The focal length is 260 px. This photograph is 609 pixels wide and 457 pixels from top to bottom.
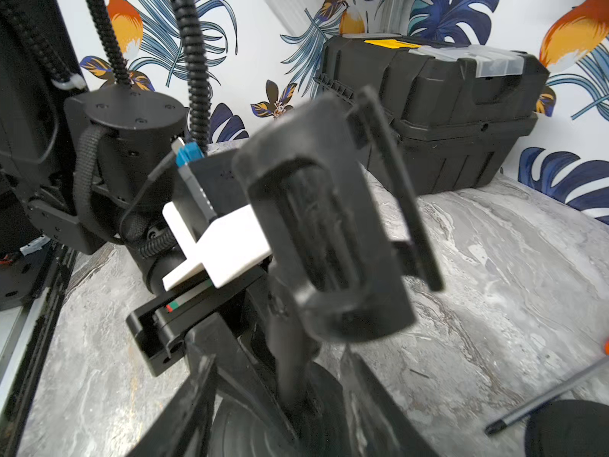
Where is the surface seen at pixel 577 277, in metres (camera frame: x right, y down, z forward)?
(0.322, 0.054, 0.334)

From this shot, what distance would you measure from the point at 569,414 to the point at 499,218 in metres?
0.268

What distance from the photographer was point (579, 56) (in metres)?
0.423

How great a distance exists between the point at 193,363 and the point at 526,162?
63.8 centimetres

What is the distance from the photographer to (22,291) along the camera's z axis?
24.7cm

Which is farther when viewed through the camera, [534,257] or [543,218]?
[543,218]

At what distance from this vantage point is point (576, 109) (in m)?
0.440

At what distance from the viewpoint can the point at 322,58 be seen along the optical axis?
610 millimetres

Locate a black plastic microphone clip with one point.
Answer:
(323, 245)

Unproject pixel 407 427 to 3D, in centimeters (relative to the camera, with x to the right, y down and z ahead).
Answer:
(2.4, 4.4, 6.4)

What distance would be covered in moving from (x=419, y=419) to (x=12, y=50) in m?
0.354

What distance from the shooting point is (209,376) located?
0.268 feet

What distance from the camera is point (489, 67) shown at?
1.124 feet

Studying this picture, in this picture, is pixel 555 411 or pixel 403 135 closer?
pixel 555 411

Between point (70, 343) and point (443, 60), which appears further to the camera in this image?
point (443, 60)

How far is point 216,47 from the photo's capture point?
1.772 ft

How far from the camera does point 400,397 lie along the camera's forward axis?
0.717 ft

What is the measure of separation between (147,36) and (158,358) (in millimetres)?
588
